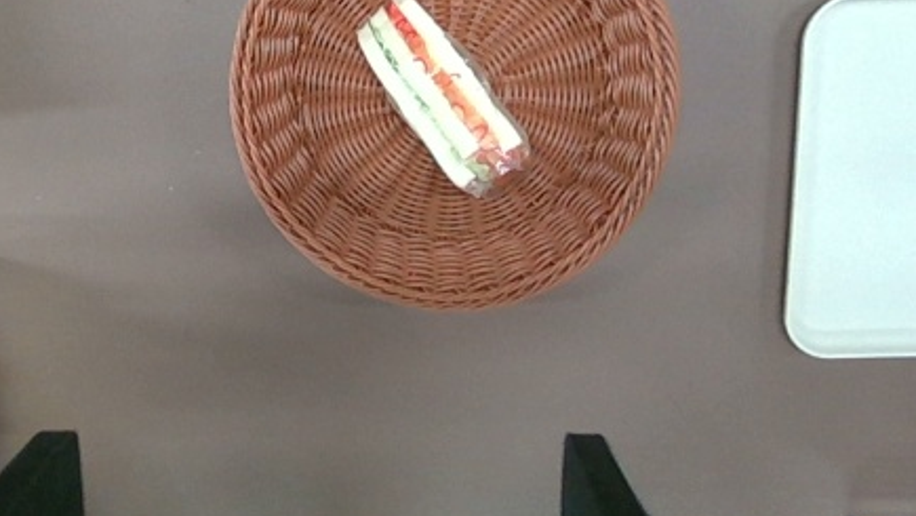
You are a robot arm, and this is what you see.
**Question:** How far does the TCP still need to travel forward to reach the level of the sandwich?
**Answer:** approx. 342 mm

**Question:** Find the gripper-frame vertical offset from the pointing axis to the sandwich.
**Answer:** up by 51 mm

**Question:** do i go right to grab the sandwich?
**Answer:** yep

